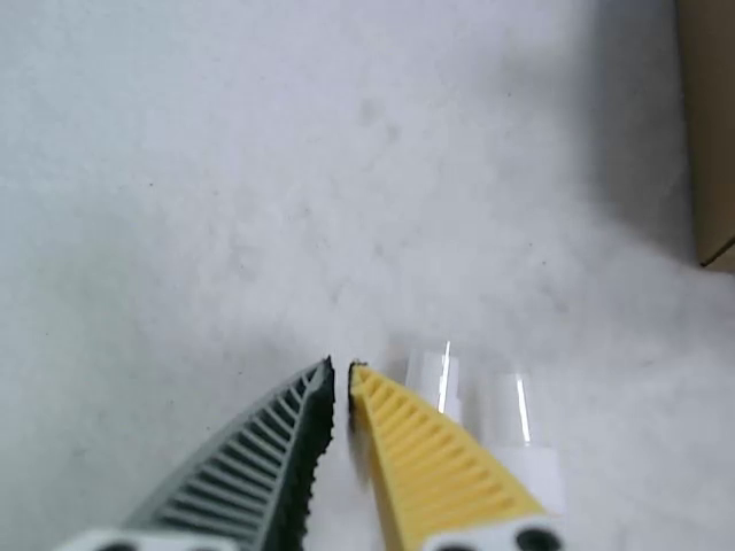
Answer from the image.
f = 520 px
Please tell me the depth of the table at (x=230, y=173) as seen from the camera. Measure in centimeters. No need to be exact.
I'd say 20 cm.
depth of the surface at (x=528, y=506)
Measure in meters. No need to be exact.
Its depth is about 0.08 m.
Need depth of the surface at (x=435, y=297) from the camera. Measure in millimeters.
Somewhere near 174 mm.
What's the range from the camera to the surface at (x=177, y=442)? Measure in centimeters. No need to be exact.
Its depth is about 16 cm.
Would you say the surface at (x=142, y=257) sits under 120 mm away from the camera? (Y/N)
N
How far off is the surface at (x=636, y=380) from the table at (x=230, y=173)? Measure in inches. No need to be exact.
roughly 6 in
